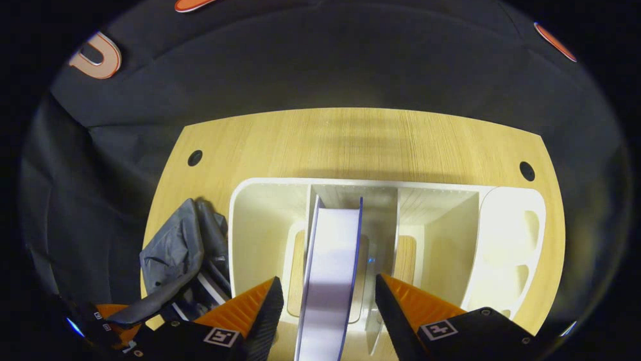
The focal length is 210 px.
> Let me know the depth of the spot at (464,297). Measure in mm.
134 millimetres
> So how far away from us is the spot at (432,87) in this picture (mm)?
321 millimetres
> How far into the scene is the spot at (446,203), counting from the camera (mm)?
191 millimetres
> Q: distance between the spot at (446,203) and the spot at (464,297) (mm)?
115 millimetres
